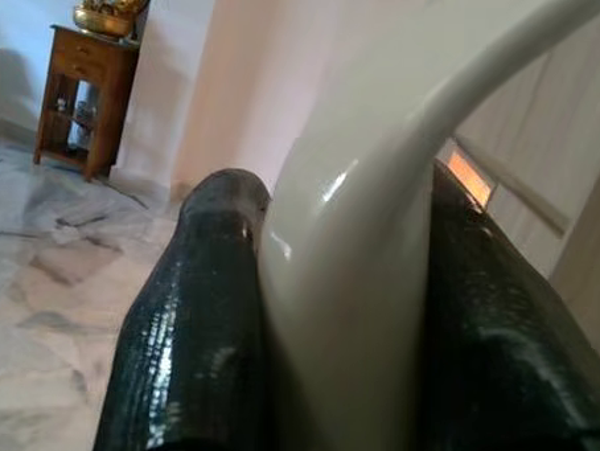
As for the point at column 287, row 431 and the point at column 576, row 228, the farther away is the point at column 576, row 228.
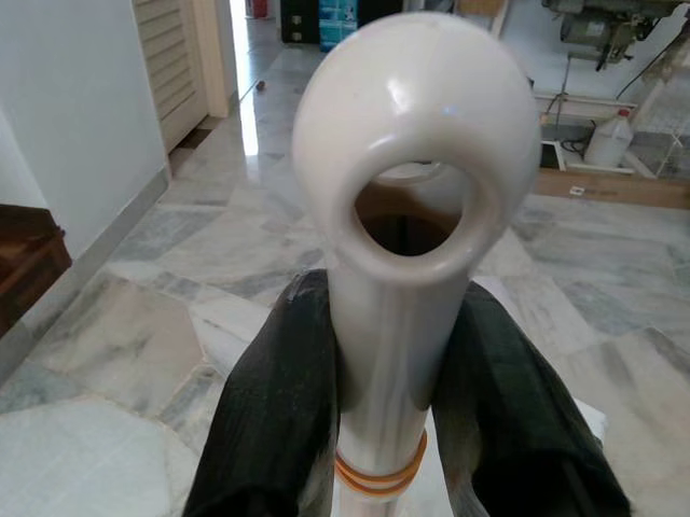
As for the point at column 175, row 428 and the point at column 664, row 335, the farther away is the point at column 664, row 335.
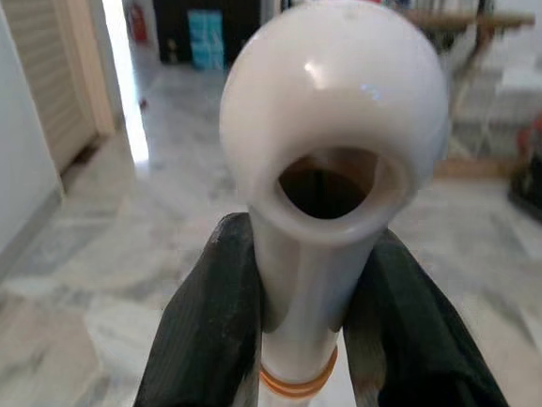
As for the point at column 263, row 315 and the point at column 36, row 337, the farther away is the point at column 36, row 337.
